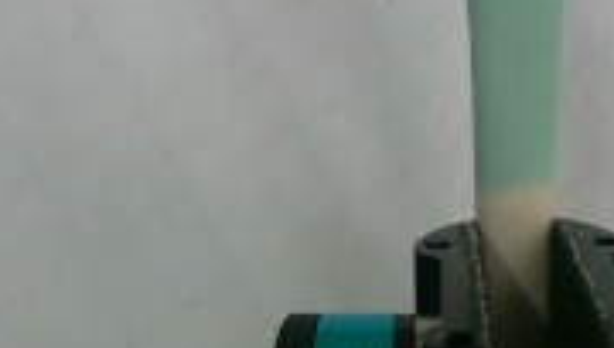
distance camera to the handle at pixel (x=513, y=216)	0.103 meters
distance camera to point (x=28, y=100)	0.161 meters
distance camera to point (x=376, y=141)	0.146 meters
